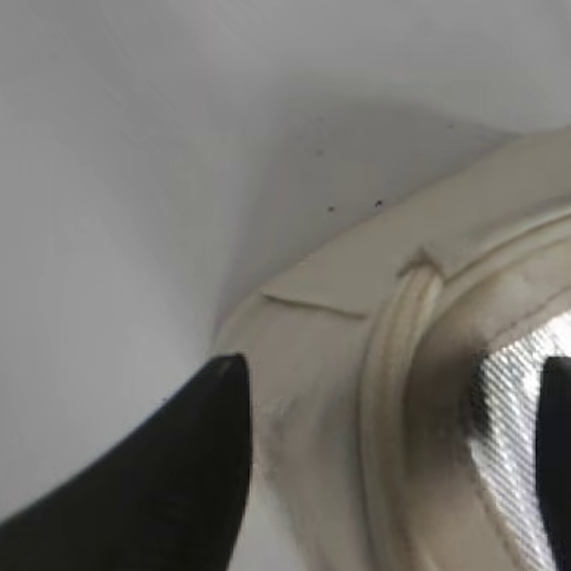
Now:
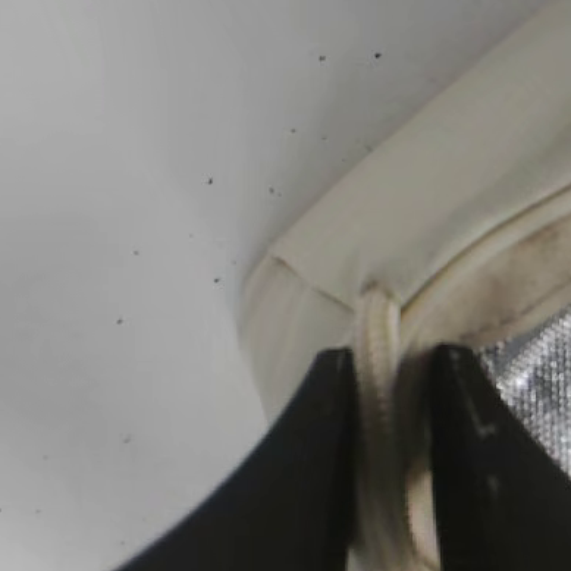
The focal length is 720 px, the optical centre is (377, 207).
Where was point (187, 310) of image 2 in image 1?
hidden
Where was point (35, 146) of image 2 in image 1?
[68, 318]
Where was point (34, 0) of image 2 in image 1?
[67, 183]
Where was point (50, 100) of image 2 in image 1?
[82, 274]
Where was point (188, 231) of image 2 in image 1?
hidden
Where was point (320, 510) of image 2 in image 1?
on the gripper
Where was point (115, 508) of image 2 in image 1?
out of view
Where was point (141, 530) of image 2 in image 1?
out of view
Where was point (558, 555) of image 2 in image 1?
on the gripper
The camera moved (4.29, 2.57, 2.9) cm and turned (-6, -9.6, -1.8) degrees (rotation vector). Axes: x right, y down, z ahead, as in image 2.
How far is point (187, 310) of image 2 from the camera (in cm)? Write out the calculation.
In image 1: hidden, so can't triangulate
Estimated depth ~ 22.5 cm
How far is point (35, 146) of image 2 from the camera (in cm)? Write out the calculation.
In image 1: (68, 318)
Lens distortion: small
Corrected for the turn = (68, 318) rotated by (6, 9.6, 1.8) degrees = (203, 230)
Disparity in x = 203 - 35 = 168 px
Pixels from centre = 203 - 377 = -174 px
Depth = (focal length * move right - pixels from centre * move ahead) / disparity = (720 * 4.29 - (-174) * 2.9) / 168 = (3088.8 - (-504.6)) / 168 = 3593.4 / 168 = 21.4 cm
